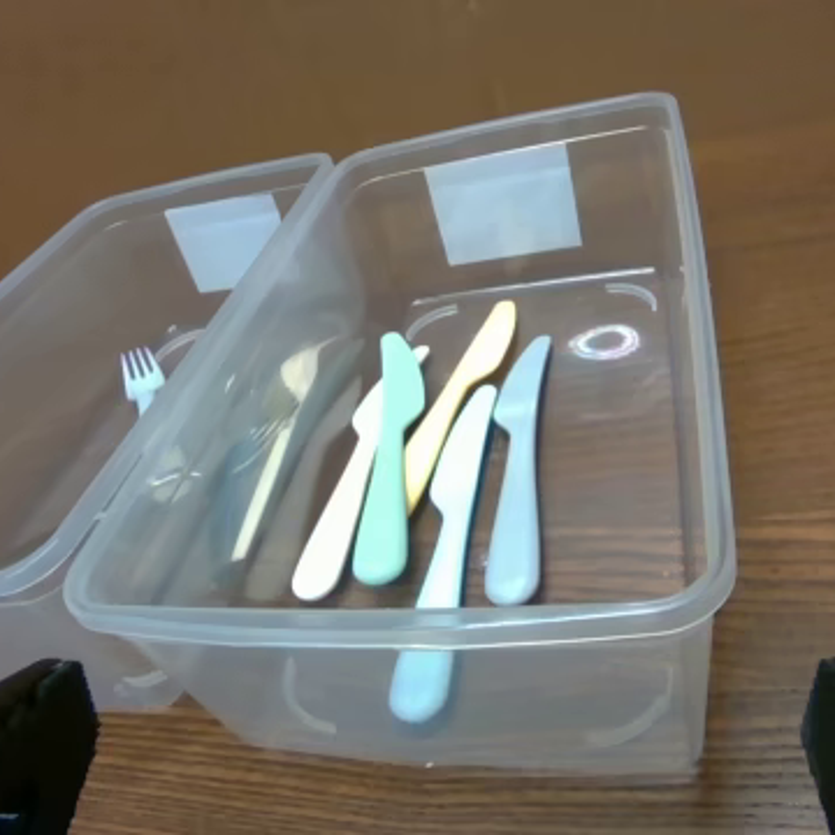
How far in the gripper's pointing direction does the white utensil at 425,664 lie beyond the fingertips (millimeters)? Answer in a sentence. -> In the gripper's forward direction, the gap from the tips to the white utensil at 425,664 measures 74 mm.
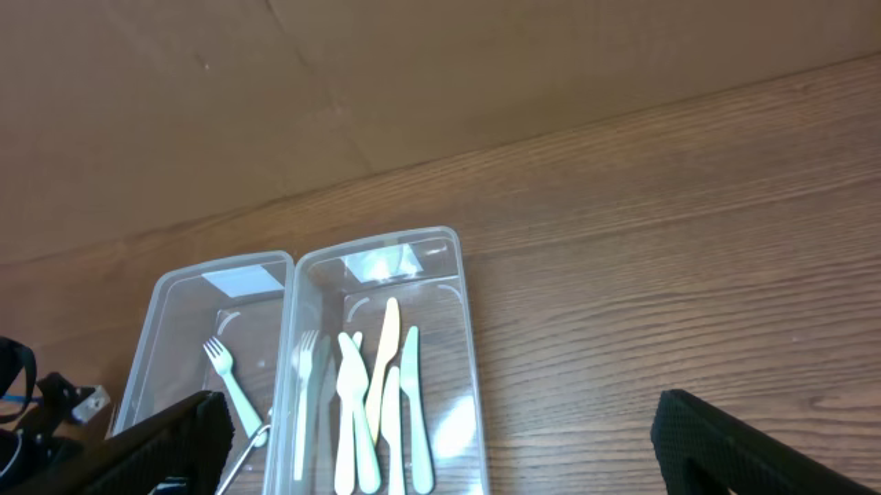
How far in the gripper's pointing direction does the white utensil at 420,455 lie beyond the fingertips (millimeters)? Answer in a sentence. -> In the gripper's forward direction, the gap from the tips to the white utensil at 420,455 measures 250 mm.
